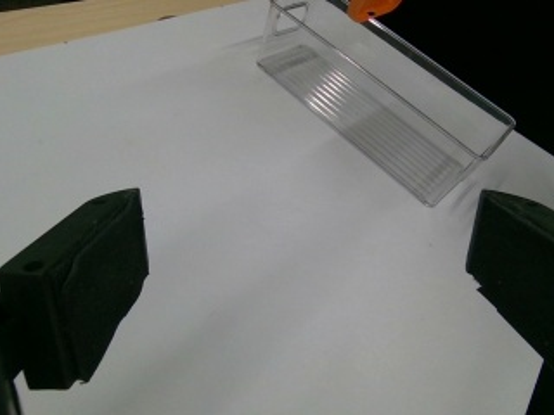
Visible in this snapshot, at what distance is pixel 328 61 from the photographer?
1.222 ft

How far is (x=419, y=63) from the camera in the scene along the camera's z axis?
40.7 centimetres

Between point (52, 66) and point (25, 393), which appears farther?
point (52, 66)

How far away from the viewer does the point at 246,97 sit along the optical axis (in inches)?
15.36

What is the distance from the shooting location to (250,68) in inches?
16.65

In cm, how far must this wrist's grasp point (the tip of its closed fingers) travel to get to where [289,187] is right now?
22.2

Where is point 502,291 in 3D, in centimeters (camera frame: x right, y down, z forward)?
(5.1, 1.9, 8.3)

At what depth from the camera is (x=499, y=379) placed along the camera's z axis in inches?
10.76

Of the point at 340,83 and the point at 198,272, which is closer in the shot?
the point at 198,272

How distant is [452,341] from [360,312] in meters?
0.076

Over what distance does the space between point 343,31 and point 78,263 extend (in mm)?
444

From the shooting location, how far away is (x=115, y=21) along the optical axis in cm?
43.9

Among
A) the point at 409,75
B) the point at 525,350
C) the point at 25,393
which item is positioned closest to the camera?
the point at 25,393

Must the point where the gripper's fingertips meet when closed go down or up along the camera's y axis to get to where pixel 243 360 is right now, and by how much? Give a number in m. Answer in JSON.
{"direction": "down", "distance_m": 0.093}

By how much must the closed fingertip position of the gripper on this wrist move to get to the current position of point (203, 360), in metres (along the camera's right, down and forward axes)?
(-0.057, 0.091, 0.117)

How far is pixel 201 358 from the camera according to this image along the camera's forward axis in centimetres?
22.9

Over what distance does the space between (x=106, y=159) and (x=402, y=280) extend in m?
0.256

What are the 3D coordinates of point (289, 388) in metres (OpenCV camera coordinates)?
(0.008, 0.112, 0.232)

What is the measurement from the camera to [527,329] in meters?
0.077

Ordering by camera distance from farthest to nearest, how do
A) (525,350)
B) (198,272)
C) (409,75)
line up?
(409,75) > (525,350) > (198,272)

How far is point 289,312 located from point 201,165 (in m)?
0.144

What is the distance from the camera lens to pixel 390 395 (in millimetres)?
245

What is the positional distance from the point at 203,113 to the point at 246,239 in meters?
0.143

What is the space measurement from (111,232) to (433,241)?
31.6 centimetres

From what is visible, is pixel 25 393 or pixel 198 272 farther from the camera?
pixel 198 272

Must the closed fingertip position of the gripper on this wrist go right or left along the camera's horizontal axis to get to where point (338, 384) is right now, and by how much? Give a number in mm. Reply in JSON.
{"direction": "right", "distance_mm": 28}

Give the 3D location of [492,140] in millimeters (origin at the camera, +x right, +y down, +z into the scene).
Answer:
(219, -68, 375)
